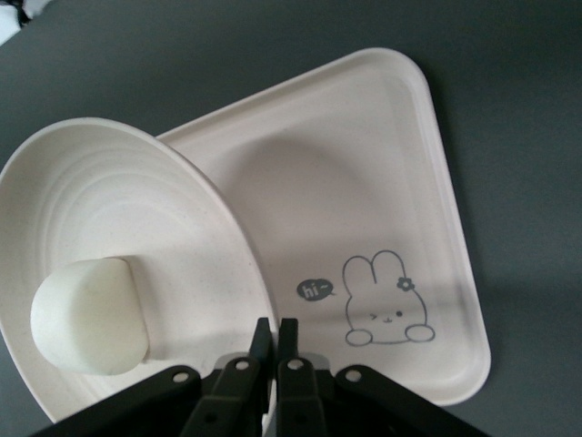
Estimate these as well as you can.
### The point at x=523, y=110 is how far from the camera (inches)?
7.4 inches

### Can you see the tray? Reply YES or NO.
YES

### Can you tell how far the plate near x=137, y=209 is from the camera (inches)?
6.9 inches

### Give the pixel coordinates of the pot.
This photo doesn't show any pot.

